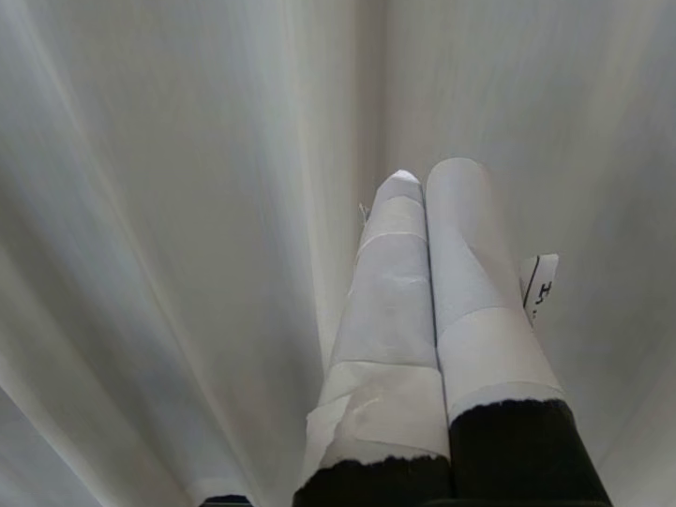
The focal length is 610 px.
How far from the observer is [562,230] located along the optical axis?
0.405m

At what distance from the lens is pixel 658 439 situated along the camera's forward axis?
0.544 metres

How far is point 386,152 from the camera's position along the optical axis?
0.371 m

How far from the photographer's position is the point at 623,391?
0.519 m

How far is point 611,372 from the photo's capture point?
1.654 feet

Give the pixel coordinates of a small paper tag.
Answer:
[540,285]

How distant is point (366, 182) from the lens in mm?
389

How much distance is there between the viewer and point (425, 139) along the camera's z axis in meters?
0.366

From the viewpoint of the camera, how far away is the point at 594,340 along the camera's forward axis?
1.577 feet
